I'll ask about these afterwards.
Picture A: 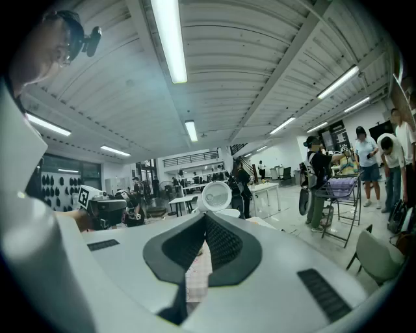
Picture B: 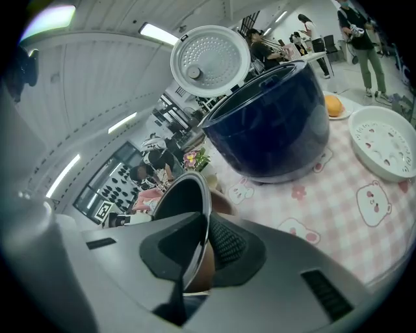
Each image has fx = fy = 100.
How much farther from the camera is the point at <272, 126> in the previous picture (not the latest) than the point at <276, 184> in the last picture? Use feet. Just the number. 10.2
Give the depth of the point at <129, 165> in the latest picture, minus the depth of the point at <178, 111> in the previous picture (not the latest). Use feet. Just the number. 4.9
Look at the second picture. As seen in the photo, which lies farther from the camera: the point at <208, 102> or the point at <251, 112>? point at <208, 102>
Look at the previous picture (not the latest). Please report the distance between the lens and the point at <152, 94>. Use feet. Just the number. 4.6
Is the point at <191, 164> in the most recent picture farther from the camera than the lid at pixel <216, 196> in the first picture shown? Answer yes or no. No.
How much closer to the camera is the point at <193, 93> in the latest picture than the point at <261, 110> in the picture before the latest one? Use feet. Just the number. 7.1
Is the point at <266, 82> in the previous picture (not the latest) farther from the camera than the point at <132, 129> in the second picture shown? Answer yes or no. No.
